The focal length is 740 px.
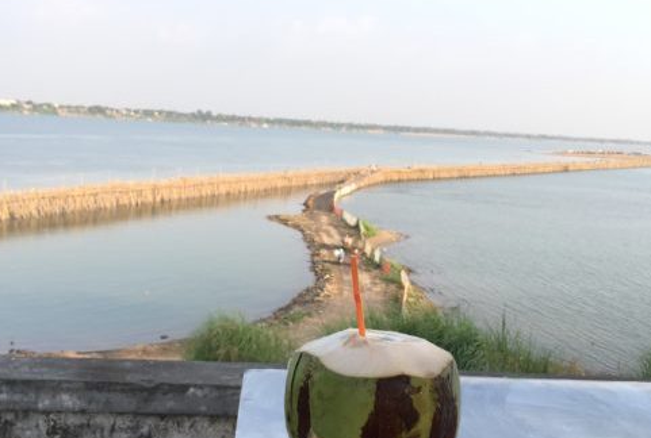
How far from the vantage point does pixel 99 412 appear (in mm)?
2763

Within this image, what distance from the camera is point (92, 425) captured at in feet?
9.08

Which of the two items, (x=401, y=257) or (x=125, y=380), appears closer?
(x=125, y=380)

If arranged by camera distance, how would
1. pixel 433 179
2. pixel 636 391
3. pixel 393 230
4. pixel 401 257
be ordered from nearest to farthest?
pixel 636 391, pixel 401 257, pixel 393 230, pixel 433 179

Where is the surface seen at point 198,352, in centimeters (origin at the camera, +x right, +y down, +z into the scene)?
(-140, 146, 804)

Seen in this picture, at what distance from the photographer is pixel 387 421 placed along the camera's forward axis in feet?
4.47

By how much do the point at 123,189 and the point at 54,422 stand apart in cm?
3885

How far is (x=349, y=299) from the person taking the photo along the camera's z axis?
2171 centimetres

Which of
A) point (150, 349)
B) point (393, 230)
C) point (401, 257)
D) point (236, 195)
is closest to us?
point (150, 349)

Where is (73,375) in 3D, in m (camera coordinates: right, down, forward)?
(-0.96, 0.60, 2.80)

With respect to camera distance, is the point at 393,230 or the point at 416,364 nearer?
the point at 416,364

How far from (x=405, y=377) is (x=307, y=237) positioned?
108 feet

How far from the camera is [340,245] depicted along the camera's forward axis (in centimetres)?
3190

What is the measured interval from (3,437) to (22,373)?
24 cm

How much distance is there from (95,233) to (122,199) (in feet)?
24.2

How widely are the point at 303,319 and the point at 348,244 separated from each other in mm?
13141

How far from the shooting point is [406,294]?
68.7 feet

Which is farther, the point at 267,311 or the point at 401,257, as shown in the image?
the point at 401,257

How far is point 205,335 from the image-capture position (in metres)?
8.91

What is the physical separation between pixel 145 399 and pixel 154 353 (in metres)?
12.8

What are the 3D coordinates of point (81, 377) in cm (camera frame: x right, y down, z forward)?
(-92, 60, 277)

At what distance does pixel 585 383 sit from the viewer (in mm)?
2475

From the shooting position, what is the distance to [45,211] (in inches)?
1388
